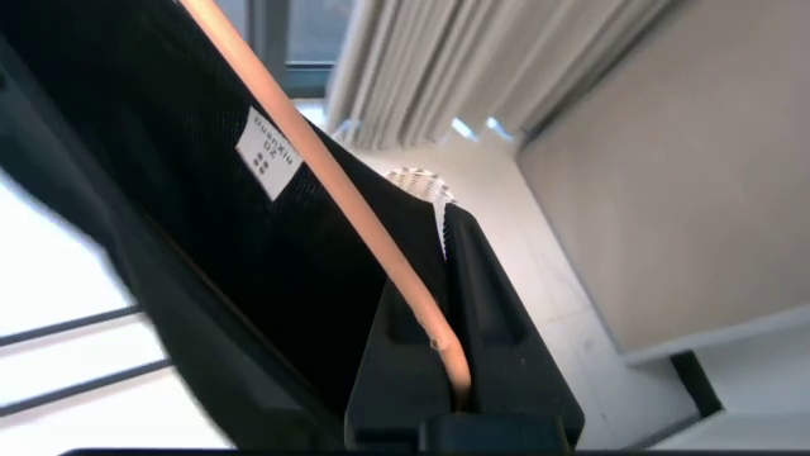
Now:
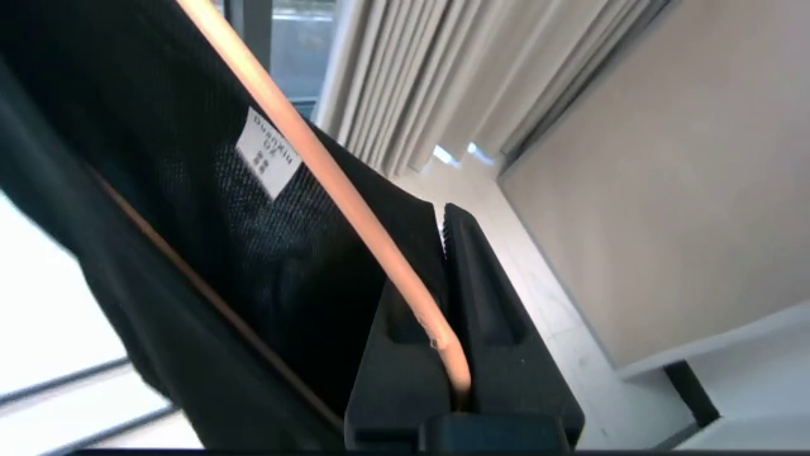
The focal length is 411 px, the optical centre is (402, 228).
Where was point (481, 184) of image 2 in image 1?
[499, 160]
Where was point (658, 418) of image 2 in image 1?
[660, 406]
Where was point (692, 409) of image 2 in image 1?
[695, 399]
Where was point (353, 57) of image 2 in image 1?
[374, 19]
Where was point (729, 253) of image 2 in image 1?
[749, 245]
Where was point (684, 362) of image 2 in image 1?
[690, 352]
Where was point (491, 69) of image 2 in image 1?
[516, 40]
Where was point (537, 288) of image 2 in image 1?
[547, 268]
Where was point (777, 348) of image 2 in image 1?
[790, 345]
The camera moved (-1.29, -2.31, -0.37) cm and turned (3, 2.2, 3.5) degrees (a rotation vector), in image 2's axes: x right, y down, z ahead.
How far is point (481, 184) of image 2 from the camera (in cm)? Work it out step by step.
Same point in image 1: (499, 160)
Lens distortion: small
Corrected for the turn = (499, 160) rotated by (-3, -2.2, -3.5) degrees = (478, 177)
Parallax in y = 177 - 184 = -7 px, too small to triangulate
Depth: about 159.1 cm
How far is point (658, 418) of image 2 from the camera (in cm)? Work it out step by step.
Same point in image 1: (660, 406)
Lens distortion: small
Corrected for the turn = (660, 406) rotated by (-3, -2.2, -3.5) degrees = (655, 412)
Parallax in y = 412 - 418 = -6 px, too small to triangulate
Depth: about 137.7 cm
